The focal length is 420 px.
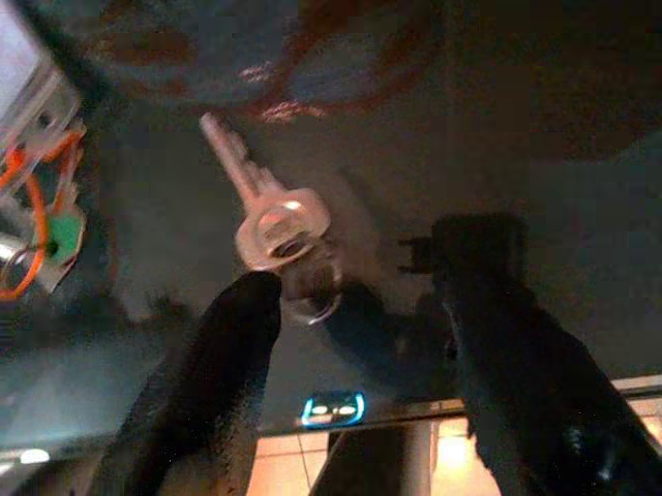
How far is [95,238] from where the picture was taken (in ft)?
0.463

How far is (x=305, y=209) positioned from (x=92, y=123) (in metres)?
0.081

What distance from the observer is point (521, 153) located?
0.106 m

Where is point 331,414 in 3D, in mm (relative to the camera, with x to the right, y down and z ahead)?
(0, 49, 119)

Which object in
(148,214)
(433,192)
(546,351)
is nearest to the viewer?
(546,351)

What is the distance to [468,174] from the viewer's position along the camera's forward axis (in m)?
0.110

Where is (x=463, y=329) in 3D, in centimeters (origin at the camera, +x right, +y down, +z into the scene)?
(2.7, 1.8, 8.5)

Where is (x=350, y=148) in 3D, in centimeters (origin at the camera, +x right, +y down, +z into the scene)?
(0.5, -2.7, 11.8)

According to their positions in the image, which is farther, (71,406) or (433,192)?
(71,406)

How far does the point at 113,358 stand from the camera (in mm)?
142

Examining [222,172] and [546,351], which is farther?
[222,172]

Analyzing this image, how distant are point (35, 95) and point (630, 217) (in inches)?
6.73

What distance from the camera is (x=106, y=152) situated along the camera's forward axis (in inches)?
5.46

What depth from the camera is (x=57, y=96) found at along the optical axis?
129 mm

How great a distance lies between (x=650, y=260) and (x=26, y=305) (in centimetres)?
19.3

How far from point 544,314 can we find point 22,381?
0.174 meters

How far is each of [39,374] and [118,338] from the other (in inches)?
1.48

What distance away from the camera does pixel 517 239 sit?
10.6cm

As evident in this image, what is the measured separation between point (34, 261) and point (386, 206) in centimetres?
12.4

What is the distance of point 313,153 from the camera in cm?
12.1

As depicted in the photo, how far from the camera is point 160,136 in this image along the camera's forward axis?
5.22 inches

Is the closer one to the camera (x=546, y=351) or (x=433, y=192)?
(x=546, y=351)

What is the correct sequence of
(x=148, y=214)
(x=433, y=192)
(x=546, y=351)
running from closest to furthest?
(x=546, y=351) → (x=433, y=192) → (x=148, y=214)
